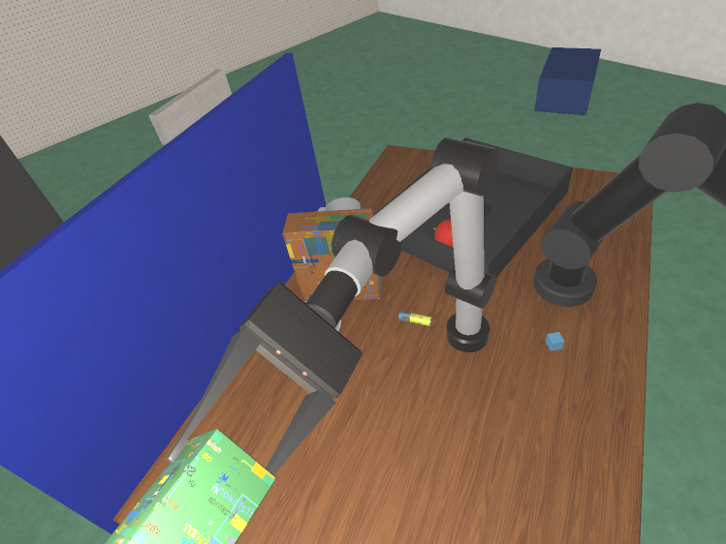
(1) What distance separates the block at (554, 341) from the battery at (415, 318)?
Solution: 0.26 metres
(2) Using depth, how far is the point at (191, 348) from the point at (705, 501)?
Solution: 1.52 metres
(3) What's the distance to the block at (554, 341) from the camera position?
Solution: 0.85 metres
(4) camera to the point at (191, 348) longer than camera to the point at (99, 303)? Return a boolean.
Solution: true
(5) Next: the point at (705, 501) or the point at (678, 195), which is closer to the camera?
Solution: the point at (705, 501)
